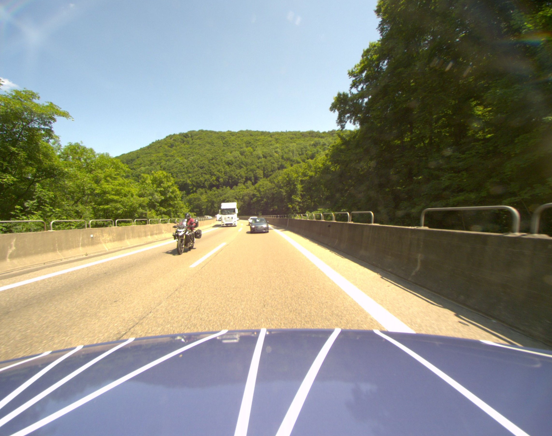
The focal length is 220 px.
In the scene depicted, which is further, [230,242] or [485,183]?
[485,183]

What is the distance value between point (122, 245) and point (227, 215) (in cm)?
2309

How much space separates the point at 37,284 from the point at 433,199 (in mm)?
25801

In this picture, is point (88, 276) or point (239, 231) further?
point (239, 231)

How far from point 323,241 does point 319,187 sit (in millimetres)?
65445

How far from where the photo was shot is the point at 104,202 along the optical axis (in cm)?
2067

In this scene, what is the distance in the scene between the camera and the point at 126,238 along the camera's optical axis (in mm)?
12385

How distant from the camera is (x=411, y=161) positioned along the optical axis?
70.4ft

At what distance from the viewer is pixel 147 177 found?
29576 millimetres

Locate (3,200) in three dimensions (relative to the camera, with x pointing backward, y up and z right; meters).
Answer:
(-12.65, 1.09, -16.94)

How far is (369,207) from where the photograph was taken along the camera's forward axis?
27.3 metres

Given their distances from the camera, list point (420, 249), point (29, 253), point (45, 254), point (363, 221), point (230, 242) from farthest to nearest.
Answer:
point (363, 221)
point (230, 242)
point (45, 254)
point (29, 253)
point (420, 249)

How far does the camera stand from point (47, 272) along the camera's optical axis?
6880mm

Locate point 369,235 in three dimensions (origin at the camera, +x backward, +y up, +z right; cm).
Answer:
(-684, -54, 280)

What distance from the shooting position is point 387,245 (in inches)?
231

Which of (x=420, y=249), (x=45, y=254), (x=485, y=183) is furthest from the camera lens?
(x=485, y=183)

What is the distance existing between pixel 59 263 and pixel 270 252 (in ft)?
27.0

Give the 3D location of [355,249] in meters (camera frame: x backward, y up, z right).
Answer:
(-7.75, -1.09, 2.72)

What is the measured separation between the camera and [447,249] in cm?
407

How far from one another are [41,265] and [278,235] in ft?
42.3

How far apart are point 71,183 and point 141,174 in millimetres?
15010

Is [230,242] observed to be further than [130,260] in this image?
Yes

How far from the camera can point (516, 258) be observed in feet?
9.83
